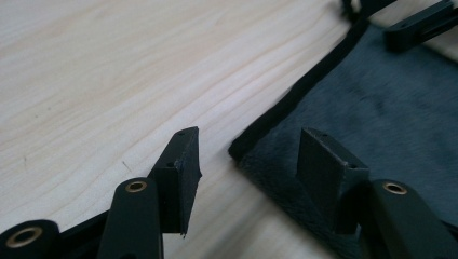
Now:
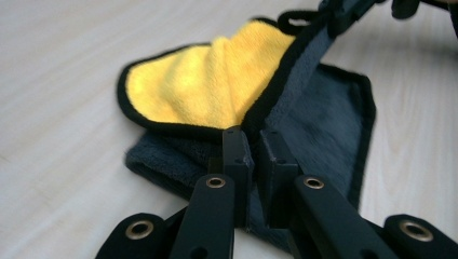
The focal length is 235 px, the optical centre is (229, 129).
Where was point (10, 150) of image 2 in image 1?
hidden
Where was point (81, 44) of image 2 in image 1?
[243, 46]
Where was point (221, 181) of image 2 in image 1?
on the gripper
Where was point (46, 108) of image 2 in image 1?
[214, 139]
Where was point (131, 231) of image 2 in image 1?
on the gripper
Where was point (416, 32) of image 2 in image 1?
out of view
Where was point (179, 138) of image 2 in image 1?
moved
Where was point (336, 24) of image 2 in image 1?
moved
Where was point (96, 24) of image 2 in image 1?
[257, 19]
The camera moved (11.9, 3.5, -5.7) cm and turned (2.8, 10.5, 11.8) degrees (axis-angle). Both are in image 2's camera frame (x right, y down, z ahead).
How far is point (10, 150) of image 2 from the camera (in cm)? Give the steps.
In image 1: hidden, so can't triangulate
Depth by eye ≈ 16.8 cm
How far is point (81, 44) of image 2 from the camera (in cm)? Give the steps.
In image 1: (243, 46)
Lens distortion: small
Without the rotation = (243, 46) rotated by (-2.8, -10.5, -11.8) degrees = (184, 61)
Parallax in x = 184 − 81 = 103 px
Pixels from centre = 184 − 229 = -45 px
Depth = (focal length × move right − pixels from centre × move ahead) / parallax = (235 × 11.9 − (-45) × (-5.7)) / 103 = (2796.5 − 256.5) / 103 = 2540 / 103 = 24.7 cm
